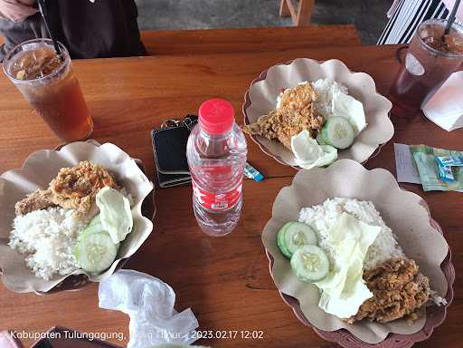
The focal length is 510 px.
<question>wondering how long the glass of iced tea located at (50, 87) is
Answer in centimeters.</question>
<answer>approximately 14.6 cm</answer>
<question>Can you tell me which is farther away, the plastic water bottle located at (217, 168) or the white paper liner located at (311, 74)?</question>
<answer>the white paper liner</answer>
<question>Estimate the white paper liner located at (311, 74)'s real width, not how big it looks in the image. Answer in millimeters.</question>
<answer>approximately 211 mm</answer>
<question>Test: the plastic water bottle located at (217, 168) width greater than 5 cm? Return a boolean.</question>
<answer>true</answer>
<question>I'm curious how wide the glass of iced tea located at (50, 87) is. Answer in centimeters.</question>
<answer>approximately 6.8 cm</answer>
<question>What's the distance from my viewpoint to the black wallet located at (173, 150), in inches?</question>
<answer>approximately 27.0 in</answer>
